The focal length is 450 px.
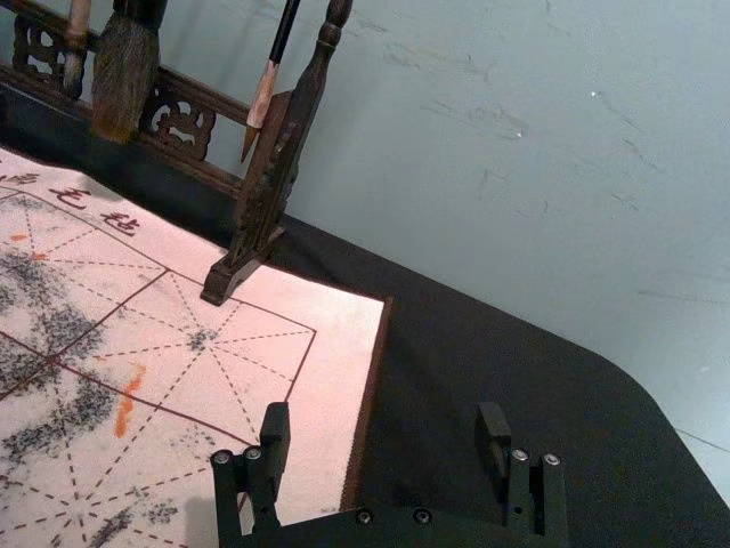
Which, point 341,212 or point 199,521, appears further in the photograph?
point 341,212

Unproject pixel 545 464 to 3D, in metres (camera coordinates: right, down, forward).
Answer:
(0.055, 0.057, 0.134)

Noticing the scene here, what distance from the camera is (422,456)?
0.766ft

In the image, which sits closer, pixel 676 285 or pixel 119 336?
pixel 119 336

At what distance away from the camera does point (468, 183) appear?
1.309 ft

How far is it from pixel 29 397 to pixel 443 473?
18.9 cm

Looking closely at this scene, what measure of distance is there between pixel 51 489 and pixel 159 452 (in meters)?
0.04

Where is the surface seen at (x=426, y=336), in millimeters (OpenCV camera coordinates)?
(48, 47, 339)

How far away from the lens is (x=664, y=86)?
1.152 ft

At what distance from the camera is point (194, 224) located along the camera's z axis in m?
0.34

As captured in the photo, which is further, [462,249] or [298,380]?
[462,249]

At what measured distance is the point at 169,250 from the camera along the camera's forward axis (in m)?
0.30

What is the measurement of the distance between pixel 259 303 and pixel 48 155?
0.678 feet

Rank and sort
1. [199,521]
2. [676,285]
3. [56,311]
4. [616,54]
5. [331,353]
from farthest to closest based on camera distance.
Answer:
[676,285] → [616,54] → [331,353] → [56,311] → [199,521]

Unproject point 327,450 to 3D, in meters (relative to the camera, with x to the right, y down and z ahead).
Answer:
(-0.016, 0.084, 0.212)

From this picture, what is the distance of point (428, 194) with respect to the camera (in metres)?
0.41

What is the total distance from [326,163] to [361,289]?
0.13 metres

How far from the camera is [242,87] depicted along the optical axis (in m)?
0.39

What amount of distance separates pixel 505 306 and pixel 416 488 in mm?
265

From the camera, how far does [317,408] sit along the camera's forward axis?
0.23 metres

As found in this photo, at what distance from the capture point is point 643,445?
0.33 metres

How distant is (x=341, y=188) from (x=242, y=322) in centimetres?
18.9

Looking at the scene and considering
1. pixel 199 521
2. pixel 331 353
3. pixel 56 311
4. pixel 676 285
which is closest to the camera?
pixel 199 521
